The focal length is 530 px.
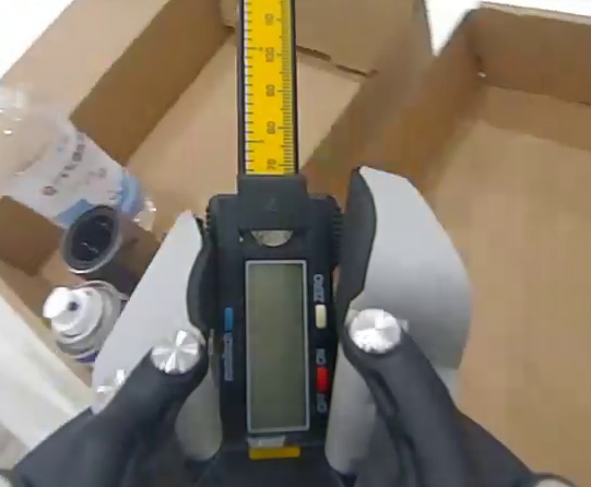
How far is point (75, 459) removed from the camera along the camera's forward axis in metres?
0.070

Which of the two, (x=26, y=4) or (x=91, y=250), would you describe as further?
(x=26, y=4)

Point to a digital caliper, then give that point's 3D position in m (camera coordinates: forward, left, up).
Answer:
[269,130], at (0.121, 0.006, 0.026)

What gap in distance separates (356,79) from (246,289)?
0.330m

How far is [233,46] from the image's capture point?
18.90 inches

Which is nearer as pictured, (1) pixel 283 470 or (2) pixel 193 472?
(2) pixel 193 472

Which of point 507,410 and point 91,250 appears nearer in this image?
point 507,410

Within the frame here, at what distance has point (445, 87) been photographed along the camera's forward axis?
33.1 centimetres

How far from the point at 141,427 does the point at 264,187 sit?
59 millimetres

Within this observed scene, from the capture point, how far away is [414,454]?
71 mm

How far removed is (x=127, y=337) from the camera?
0.294 feet

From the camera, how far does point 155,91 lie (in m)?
0.457

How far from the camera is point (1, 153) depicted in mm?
303

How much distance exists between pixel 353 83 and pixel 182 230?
0.327 metres

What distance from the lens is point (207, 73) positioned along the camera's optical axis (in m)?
0.475

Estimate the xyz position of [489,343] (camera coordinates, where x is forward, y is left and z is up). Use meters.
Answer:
(0.293, -0.107, -0.055)

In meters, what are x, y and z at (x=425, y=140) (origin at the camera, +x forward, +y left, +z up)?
(0.335, -0.083, 0.066)

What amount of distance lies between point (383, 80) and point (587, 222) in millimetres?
148
